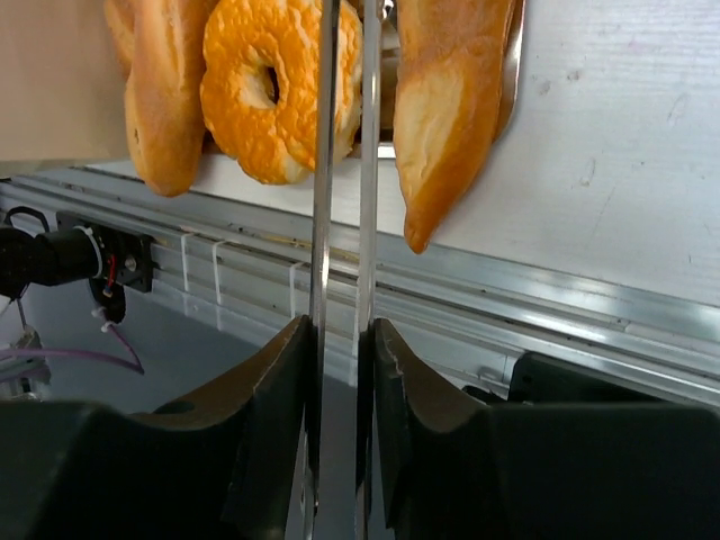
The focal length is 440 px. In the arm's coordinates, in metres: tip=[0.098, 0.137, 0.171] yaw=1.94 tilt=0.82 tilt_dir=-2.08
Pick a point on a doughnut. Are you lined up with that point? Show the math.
Doughnut: pixel (261, 42)
Where the gripper would land if it went straight down: (494, 244)
Error right in the picture: about -0.151 m
Error up in the picture: about 0.124 m
Picture right, in the arm's axes = (cos(yaw), sin(yaw)) = (cos(1.94), sin(1.94)) = (-0.361, 0.933)
Picture up, in the arm's axes = (-sin(yaw), cos(yaw)) = (-0.933, -0.361)
Move = error right * picture right + error up * picture up = -0.151 * (-0.361, 0.933) + 0.124 * (-0.933, -0.361) = (-0.061, -0.186) m
Target = tip + move = (0.098, 0.137) + (-0.061, -0.186) = (0.037, -0.049) m
Distance to move = sqrt((-0.061)^2 + (-0.186)^2) = 0.196 m
Lined up (within 0.02 m)? 0.196 >= 0.02, so no
